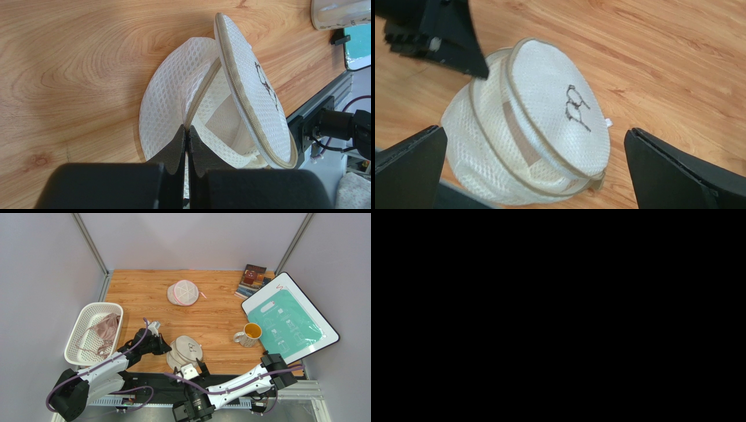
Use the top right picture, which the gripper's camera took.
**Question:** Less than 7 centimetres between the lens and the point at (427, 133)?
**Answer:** nope

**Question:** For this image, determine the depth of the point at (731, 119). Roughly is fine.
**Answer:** 45 centimetres

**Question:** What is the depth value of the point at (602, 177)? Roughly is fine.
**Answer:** 32 centimetres

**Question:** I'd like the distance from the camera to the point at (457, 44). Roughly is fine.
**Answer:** 27 centimetres

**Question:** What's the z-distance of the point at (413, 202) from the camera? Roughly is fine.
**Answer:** 11 centimetres

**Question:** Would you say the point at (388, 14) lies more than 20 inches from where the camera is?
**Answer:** nope

